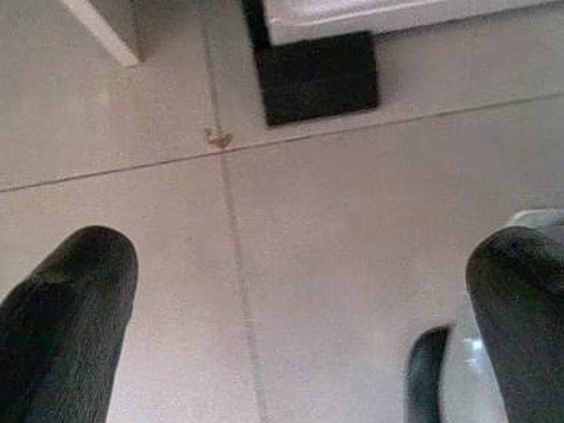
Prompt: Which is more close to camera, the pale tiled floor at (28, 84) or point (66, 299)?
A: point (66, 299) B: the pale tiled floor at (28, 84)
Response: A

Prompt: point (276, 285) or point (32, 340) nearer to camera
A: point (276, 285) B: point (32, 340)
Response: B

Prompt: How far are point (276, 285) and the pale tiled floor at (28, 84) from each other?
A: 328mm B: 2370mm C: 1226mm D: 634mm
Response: A

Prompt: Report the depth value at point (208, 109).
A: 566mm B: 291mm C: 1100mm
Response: A

